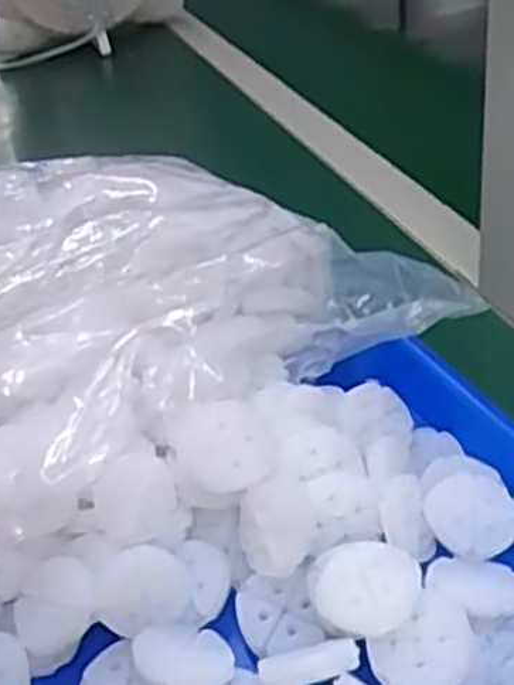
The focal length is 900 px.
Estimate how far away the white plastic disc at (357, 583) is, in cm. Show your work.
Opposite edges: (308, 588), (421, 588)
Real size ≈ 4.1 cm
Apparent size = 421 − 308 = 113 px
Distance = focal length × real size ÷ apparent size = 900 × 4.1 ÷ 113 = 32.7 cm
